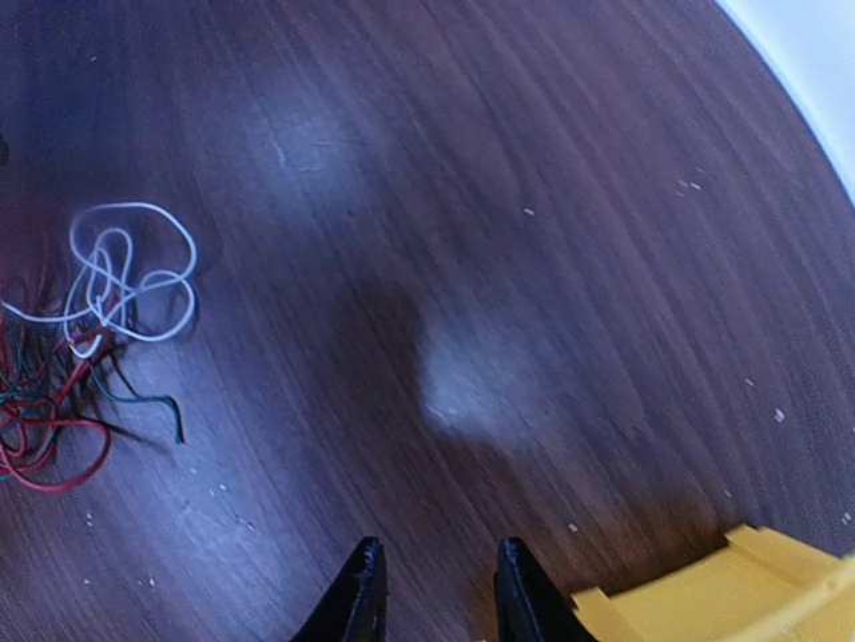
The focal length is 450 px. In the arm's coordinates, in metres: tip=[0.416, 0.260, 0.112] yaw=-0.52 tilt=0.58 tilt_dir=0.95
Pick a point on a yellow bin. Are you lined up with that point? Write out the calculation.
Yellow bin: at (770, 587)
Where the gripper would land: (426, 481)
Gap right in the image ≈ 0.143 m
Gap up in the image ≈ -0.054 m
Image right, in the arm's axes = (cos(yaw), sin(yaw)) = (cos(-0.52), sin(-0.52)) = (0.868, -0.497)
Image up, in the arm's axes = (-sin(yaw), cos(yaw)) = (0.497, 0.868)
Move = gap right × image right + gap up × image up = 0.143 × (0.868, -0.497) + (-0.054) × (0.497, 0.868) = (0.097, -0.118) m
Goal = tip + move = (0.416, 0.260) + (0.097, -0.118) = (0.513, 0.142) m
Length of the move = √(0.097² + (-0.118)²) = 0.153 m
Lined up (within 0.02 m)? 0.153 ≥ 0.02, so no
